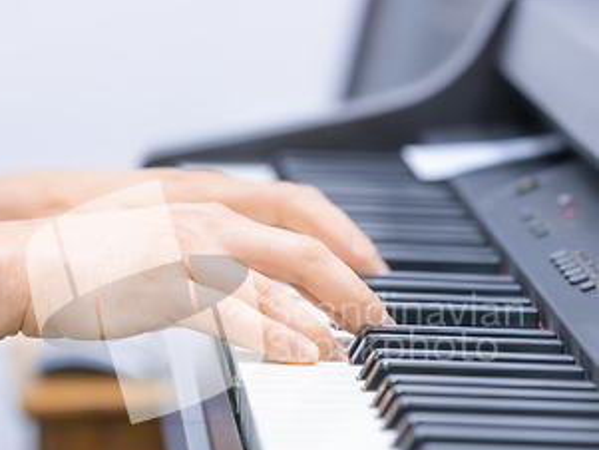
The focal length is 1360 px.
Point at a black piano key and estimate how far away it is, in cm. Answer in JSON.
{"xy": [470, 369], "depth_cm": 52.7}
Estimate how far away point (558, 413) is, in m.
0.50
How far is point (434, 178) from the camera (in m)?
0.71
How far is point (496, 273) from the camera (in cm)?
62.1
